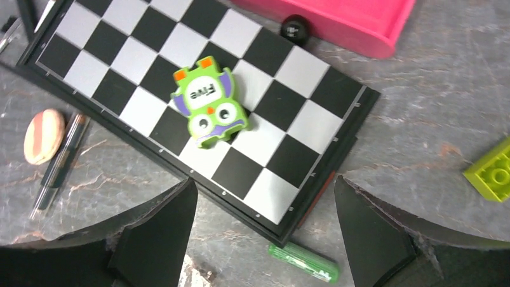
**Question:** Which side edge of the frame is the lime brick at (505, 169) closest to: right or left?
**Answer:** right

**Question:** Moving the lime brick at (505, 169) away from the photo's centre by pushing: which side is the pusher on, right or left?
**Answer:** left

